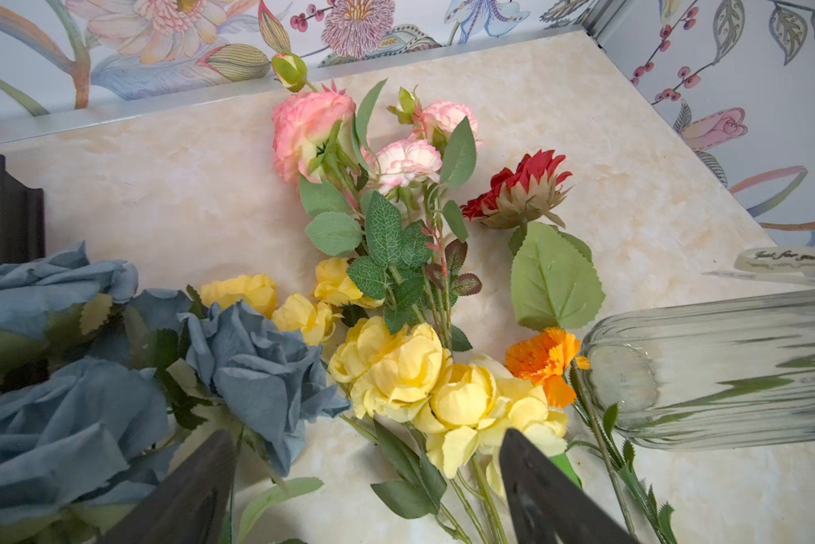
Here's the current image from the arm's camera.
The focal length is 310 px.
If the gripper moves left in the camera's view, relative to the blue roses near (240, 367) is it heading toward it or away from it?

toward it

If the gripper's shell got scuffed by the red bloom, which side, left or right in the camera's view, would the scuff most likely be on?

right

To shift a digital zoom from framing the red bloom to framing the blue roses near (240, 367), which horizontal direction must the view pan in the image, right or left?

left

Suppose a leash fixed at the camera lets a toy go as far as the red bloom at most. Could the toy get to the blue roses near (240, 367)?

yes

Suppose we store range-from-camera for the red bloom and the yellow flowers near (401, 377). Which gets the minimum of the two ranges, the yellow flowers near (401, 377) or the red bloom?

the yellow flowers

